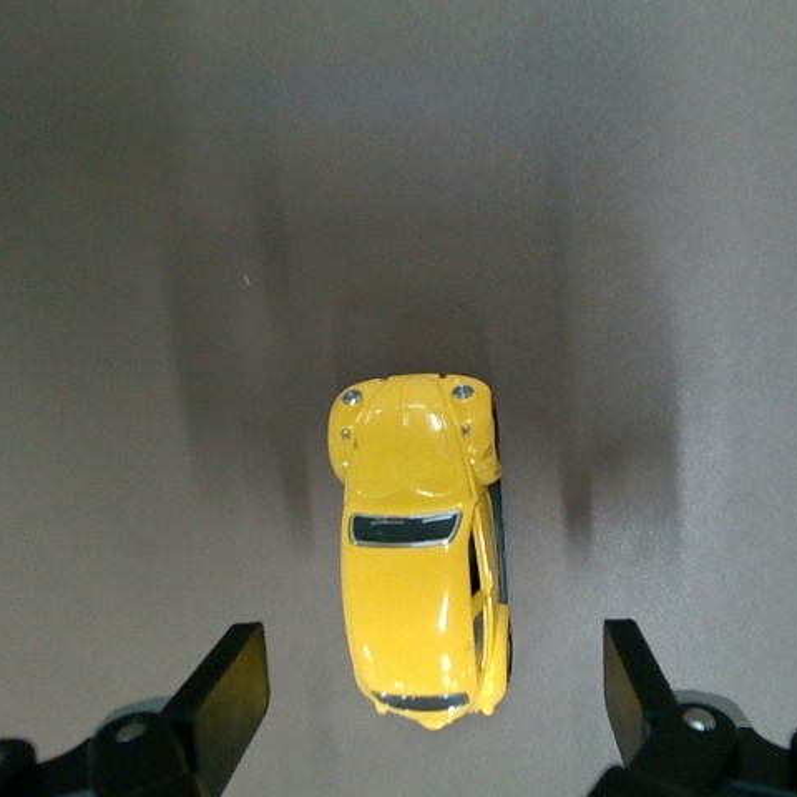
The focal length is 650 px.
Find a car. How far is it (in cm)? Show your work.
Location: (410, 435)
Edges: (407, 374), (438, 728)
Size in pixels = √((438 − 407)² + (728 − 374)²) = 355 px
Physical size ≈ 9.6 cm
Depth = focal length × physical size / size in pixels = 650 × 9.6 / 355 = 17.6 cm
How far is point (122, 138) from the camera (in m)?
0.193
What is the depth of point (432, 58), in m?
0.179
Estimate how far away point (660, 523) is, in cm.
18.8
